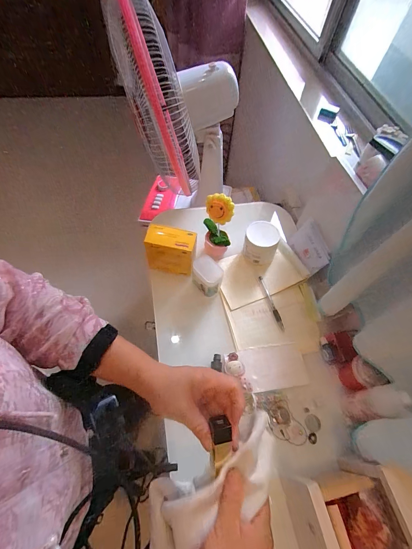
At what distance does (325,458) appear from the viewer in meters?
0.446

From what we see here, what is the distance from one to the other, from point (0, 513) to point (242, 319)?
0.444 m

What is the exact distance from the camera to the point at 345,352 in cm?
51.1

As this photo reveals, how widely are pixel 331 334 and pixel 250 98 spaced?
1.024 m

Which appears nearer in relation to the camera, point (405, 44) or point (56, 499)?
point (56, 499)

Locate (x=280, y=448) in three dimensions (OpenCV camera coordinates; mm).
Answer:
(127, 297, 451)

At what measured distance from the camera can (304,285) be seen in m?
0.605

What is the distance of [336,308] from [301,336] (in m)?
0.113

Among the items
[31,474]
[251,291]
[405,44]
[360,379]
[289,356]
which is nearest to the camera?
[31,474]

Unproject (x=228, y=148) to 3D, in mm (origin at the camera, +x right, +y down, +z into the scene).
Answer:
(114, -650, 1356)

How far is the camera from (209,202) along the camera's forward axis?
1.857ft

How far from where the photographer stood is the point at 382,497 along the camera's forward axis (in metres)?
0.356

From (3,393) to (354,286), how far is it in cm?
47.2

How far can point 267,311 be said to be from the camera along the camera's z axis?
581 mm

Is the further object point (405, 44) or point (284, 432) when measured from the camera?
point (405, 44)

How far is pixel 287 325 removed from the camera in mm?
568

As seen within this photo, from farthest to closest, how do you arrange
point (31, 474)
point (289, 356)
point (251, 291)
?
1. point (251, 291)
2. point (289, 356)
3. point (31, 474)

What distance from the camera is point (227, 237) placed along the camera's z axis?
613 mm

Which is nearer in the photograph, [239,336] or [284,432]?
[284,432]

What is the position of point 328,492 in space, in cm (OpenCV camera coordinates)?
(17.4, 31.1, 37.6)

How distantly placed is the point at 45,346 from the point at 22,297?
0.206 feet

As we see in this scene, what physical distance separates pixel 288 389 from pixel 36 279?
45.9cm

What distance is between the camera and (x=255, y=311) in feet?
1.896
